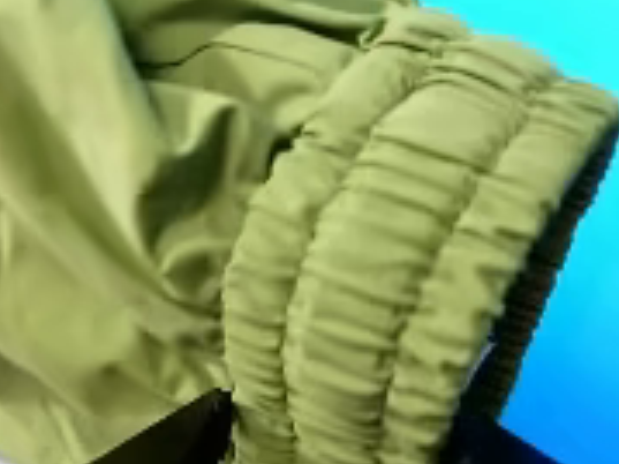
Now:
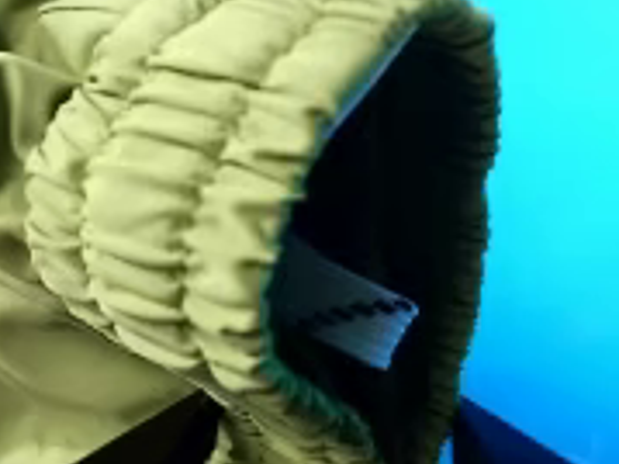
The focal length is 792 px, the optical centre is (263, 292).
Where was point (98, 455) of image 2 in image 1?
on the gripper
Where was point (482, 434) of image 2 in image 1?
on the gripper
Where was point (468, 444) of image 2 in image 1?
on the gripper
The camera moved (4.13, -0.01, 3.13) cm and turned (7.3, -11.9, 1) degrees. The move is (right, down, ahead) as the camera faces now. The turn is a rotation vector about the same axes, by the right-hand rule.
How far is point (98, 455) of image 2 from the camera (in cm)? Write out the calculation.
Match in image 1: it moves with the camera, so can't triangulate
Estimated depth ≈ 13.0 cm
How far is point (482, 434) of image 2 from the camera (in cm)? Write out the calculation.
Match in image 1: it moves with the camera, so can't triangulate
Estimated depth ≈ 14.0 cm
